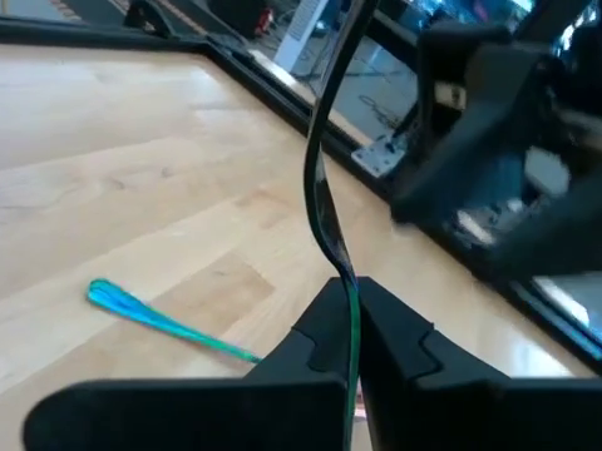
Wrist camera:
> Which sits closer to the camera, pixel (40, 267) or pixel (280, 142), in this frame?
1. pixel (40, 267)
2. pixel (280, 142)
1
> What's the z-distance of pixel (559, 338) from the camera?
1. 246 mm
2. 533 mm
2
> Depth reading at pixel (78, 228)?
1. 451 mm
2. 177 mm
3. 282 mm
3
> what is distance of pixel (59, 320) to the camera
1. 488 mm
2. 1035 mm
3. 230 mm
3
